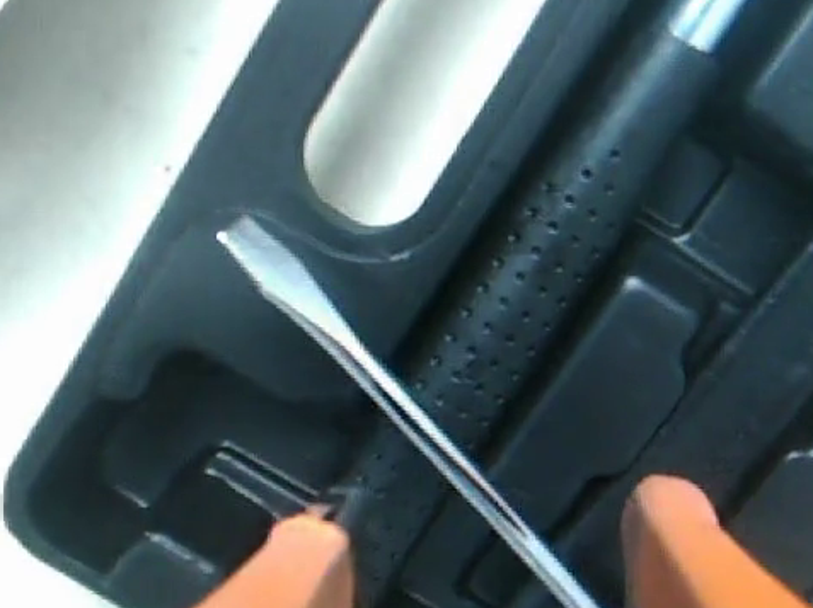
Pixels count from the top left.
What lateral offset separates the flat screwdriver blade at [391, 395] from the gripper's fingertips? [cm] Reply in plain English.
The sideways correction needed to align the end effector with the flat screwdriver blade at [391, 395] is 1.8 cm left.
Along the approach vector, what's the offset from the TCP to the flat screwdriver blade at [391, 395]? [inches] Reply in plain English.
Measured along the approach axis, the fingertips are short of the flat screwdriver blade at [391, 395] by 1.0 in.
